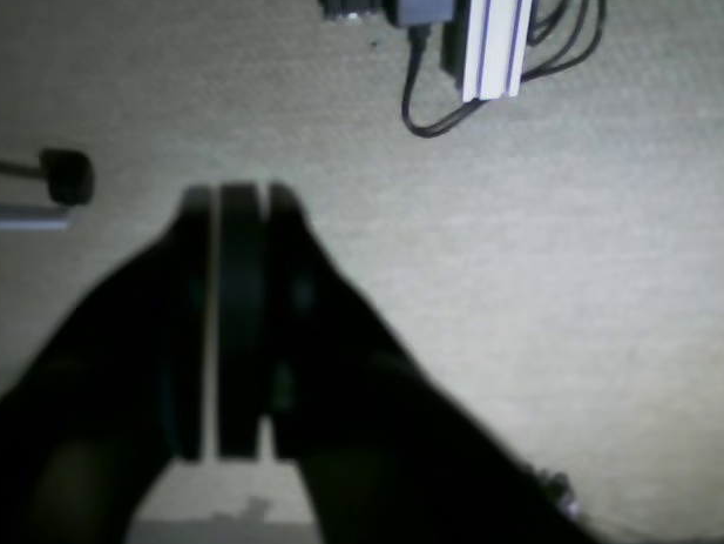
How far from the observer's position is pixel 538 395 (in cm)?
123.6

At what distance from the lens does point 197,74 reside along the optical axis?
0.794 m

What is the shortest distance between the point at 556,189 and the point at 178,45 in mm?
545

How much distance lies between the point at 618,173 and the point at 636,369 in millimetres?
411

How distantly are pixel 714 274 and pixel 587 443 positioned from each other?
1.425ft

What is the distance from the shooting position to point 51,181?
83.5 cm

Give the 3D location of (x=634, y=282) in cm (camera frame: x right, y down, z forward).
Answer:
(40.0, 1.7, 106.2)

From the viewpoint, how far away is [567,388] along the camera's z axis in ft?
4.014

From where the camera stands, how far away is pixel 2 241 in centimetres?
92.9

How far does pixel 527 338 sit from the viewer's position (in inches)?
44.91

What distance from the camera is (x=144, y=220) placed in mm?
927

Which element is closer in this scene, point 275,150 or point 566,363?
point 275,150

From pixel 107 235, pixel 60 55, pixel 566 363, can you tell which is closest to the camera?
pixel 60 55

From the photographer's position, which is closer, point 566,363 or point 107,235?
point 107,235

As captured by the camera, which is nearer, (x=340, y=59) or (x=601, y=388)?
(x=340, y=59)

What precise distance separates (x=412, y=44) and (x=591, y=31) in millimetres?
202

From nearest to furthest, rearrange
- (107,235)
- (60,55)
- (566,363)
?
1. (60,55)
2. (107,235)
3. (566,363)

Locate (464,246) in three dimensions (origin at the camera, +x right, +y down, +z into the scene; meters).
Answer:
(0.145, -0.038, 1.005)

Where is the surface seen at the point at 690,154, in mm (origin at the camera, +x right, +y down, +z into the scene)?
(415, -151, 926)

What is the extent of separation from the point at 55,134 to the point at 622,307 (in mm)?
898

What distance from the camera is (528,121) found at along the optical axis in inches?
34.56

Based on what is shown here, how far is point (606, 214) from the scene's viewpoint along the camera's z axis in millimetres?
979

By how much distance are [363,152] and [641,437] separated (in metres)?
0.829
